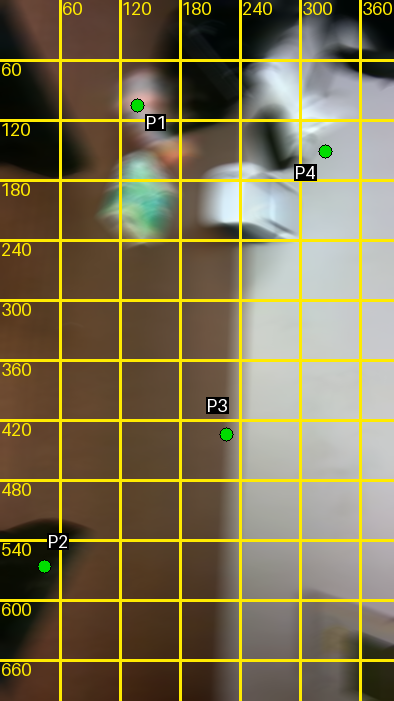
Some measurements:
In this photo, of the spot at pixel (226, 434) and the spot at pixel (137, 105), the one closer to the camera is the spot at pixel (137, 105).
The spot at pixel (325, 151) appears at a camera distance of 59 cm.
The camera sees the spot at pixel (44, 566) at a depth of 8 cm.
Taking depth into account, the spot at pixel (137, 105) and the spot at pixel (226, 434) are 47 cm apart.
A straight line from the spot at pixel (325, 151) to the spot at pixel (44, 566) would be 69 cm long.
